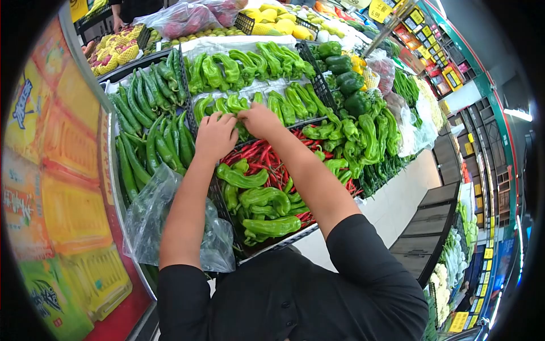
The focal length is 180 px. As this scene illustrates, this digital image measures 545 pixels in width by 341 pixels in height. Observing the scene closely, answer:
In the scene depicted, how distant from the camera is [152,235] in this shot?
30.3 cm

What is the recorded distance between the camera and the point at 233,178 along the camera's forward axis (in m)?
0.426

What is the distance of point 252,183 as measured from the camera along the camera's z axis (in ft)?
1.493

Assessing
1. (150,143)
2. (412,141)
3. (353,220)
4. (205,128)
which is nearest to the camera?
(353,220)

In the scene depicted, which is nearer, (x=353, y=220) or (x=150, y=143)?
(x=353, y=220)

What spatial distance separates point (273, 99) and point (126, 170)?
515mm

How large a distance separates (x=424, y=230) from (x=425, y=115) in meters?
1.861

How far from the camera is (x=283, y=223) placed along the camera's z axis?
0.477 meters

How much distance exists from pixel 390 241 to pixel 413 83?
2008mm

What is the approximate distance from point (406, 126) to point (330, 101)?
41.4cm

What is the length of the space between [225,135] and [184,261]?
298mm

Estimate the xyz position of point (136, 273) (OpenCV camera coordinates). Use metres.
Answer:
(-0.278, 0.204, 0.239)

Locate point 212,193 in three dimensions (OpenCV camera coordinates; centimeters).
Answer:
(-16.4, 5.2, 47.7)

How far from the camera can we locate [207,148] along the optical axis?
390 mm

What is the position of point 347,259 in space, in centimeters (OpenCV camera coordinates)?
(11.9, 12.9, 22.9)

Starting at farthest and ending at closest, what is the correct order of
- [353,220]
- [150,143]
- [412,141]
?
1. [412,141]
2. [150,143]
3. [353,220]

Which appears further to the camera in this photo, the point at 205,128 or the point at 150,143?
the point at 205,128

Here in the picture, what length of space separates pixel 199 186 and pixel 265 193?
0.183 metres

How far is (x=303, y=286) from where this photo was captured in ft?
0.735

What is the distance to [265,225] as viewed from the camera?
433 mm

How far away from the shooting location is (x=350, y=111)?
617mm

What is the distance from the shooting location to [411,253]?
1.391 m
